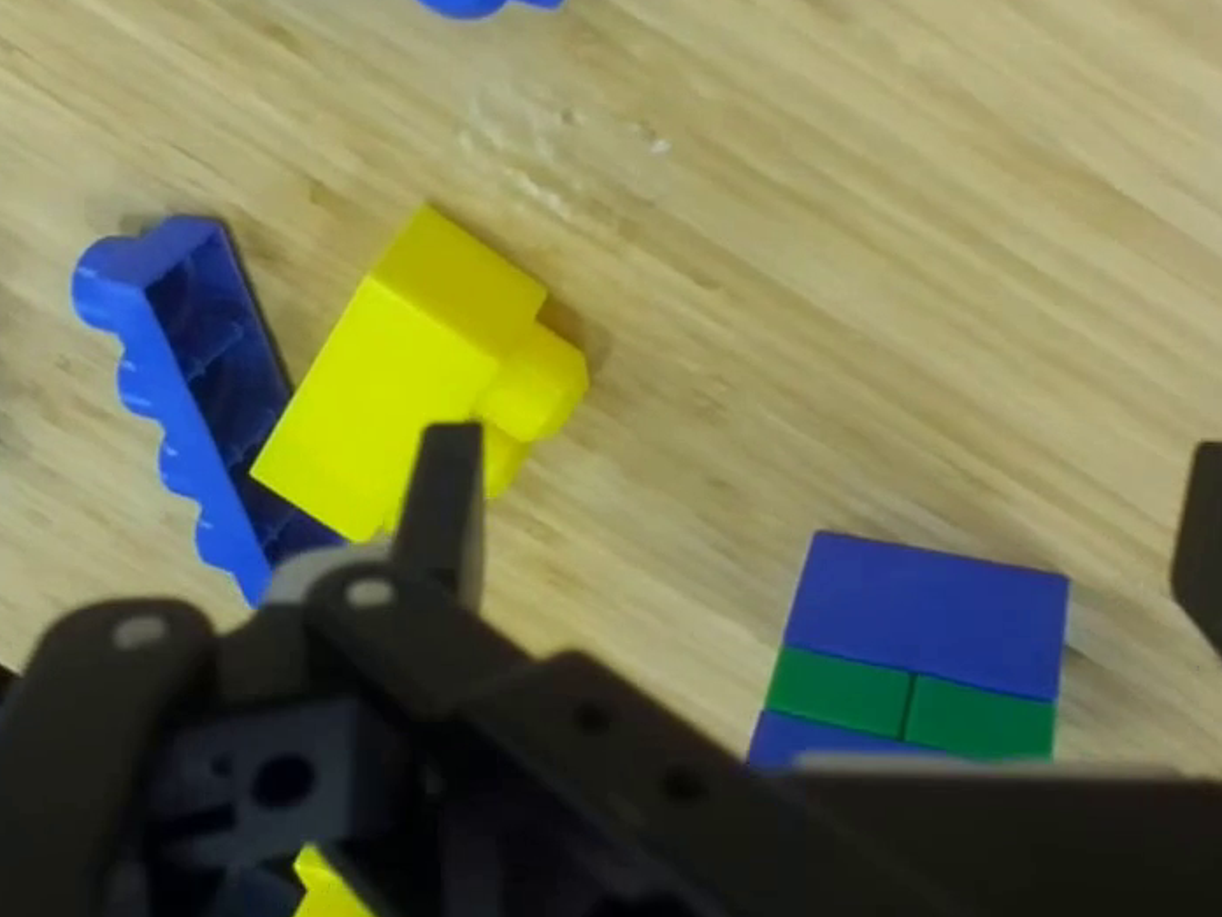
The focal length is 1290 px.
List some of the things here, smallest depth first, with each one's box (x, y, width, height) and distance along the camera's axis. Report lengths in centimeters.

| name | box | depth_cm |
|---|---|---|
| green toy brick | [901, 676, 154, 85] | 29.1 |
| green toy brick | [766, 646, 149, 92] | 29.7 |
| yellow toy brick | [251, 206, 337, 335] | 30.1 |
| blue toy brick | [783, 532, 286, 169] | 31.3 |
| blue toy brick | [72, 216, 269, 390] | 35.0 |

